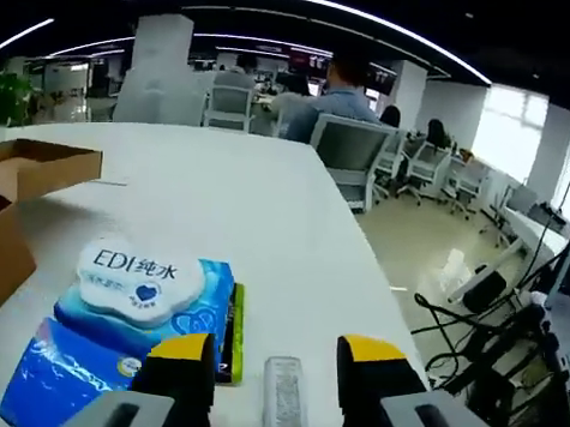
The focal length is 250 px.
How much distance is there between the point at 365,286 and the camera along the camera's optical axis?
0.315 meters

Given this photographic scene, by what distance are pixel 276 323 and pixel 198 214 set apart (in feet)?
0.729

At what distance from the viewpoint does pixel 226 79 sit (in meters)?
2.285

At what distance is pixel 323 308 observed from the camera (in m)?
0.268

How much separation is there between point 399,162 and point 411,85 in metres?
3.252

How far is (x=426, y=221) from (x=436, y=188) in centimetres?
114.0

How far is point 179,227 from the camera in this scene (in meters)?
0.340

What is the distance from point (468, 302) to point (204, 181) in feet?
6.287

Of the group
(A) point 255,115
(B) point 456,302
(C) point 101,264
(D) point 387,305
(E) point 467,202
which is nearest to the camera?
(C) point 101,264

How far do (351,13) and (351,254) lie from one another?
15.444 feet

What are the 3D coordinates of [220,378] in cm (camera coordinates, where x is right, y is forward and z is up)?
(-4.9, 16.5, -13.1)

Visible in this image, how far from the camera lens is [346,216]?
0.485m

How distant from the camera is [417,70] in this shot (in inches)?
169.59

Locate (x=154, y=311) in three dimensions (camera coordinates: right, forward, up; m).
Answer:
(-0.086, 0.143, -0.065)

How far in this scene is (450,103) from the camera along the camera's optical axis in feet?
13.123

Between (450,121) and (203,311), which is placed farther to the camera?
(450,121)

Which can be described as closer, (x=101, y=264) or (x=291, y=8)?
(x=101, y=264)

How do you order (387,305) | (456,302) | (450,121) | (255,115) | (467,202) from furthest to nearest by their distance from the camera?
(450,121) → (467,202) → (255,115) → (456,302) → (387,305)

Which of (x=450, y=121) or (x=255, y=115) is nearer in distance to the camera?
(x=255, y=115)

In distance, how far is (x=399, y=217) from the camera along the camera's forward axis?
2.533 metres

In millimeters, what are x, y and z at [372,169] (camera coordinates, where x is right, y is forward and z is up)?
(543, 1489, 272)

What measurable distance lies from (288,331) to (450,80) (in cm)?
592.2

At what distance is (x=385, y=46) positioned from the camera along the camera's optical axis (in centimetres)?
410.3
